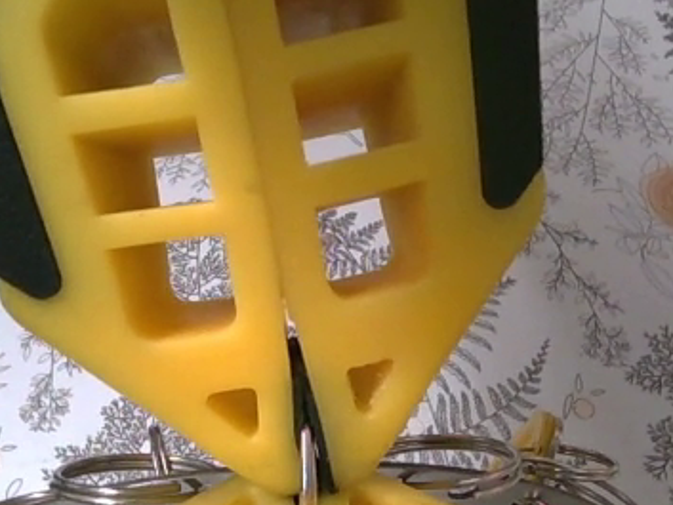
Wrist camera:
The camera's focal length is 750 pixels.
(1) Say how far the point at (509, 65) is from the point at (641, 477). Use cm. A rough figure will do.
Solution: 22 centimeters.
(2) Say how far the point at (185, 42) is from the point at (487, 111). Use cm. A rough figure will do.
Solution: 3 centimeters.
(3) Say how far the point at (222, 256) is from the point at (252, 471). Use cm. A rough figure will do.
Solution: 23 centimeters.
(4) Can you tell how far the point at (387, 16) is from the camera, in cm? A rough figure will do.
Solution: 7 centimeters.
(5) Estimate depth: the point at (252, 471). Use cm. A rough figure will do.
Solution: 8 centimeters.
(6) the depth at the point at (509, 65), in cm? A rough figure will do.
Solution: 6 centimeters.
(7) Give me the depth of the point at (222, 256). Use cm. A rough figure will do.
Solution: 30 centimeters.
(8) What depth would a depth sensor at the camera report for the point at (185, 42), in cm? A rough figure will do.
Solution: 6 centimeters.
